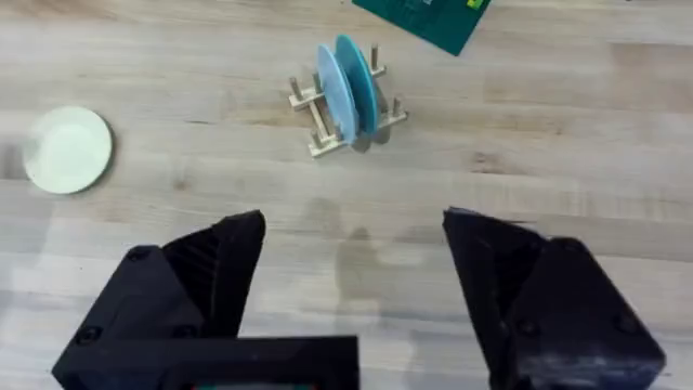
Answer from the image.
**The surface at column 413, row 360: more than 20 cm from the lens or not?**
yes

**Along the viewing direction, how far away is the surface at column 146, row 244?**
49.2 cm

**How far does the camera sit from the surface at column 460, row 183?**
48.7 cm

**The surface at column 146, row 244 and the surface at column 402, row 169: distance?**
33.1 cm

